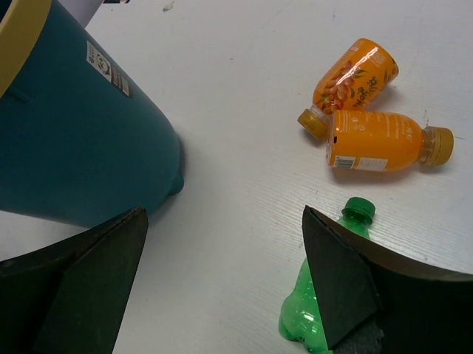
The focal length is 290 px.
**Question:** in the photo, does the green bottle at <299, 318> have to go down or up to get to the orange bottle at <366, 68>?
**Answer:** Up

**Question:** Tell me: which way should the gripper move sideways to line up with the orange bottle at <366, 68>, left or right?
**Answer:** Right

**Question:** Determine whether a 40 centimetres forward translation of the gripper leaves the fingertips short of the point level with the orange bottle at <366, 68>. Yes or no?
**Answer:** No

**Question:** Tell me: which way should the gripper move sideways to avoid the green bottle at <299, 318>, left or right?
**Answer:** Left

